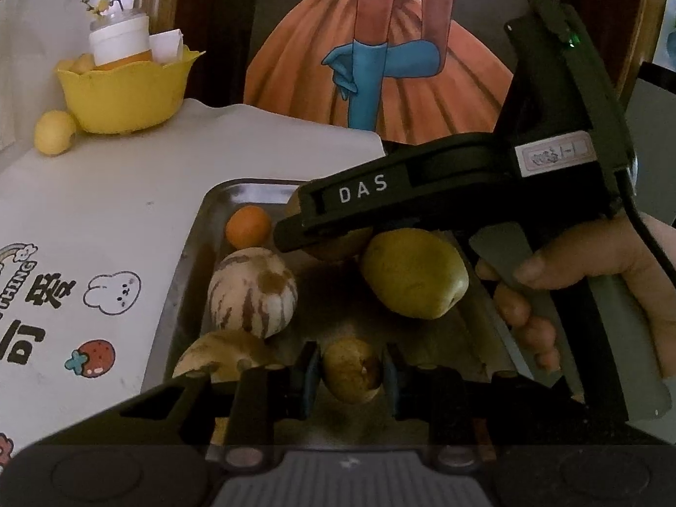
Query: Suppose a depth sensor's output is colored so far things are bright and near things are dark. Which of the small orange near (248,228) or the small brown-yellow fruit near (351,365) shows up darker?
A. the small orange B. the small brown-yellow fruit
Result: B
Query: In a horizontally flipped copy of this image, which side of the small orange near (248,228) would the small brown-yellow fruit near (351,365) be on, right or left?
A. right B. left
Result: B
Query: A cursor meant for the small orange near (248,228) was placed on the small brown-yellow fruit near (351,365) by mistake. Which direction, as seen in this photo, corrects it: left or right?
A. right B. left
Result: B
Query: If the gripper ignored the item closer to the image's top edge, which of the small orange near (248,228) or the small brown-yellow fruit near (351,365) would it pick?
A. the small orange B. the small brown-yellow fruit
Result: B
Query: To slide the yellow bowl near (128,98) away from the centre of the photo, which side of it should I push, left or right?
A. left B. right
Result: B
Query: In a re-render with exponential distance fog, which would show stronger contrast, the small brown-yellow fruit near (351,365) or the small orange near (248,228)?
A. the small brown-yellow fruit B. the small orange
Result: A
